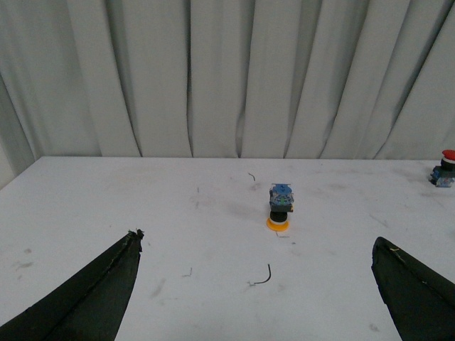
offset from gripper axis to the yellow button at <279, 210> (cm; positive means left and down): [-7.5, 21.4]
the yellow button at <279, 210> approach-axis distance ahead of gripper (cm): 29.6
